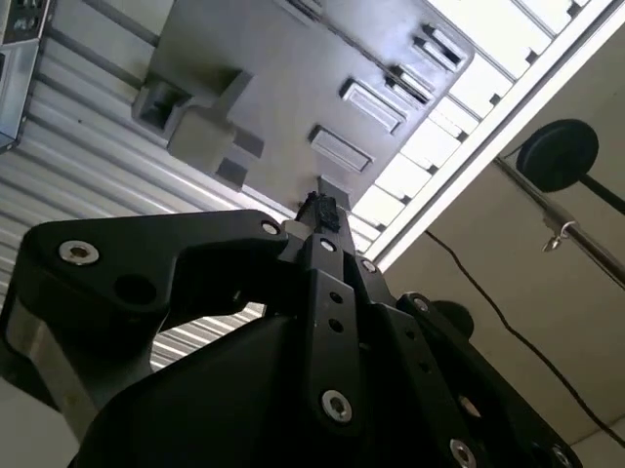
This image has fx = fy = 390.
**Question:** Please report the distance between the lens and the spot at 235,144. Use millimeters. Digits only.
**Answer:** 307

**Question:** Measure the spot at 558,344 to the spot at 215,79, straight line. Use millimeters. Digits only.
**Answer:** 1906

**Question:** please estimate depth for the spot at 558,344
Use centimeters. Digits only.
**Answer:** 169

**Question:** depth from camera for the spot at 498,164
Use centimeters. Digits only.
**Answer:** 66

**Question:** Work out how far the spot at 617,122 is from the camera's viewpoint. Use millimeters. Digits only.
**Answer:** 1106

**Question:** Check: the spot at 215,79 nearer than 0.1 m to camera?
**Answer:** No.

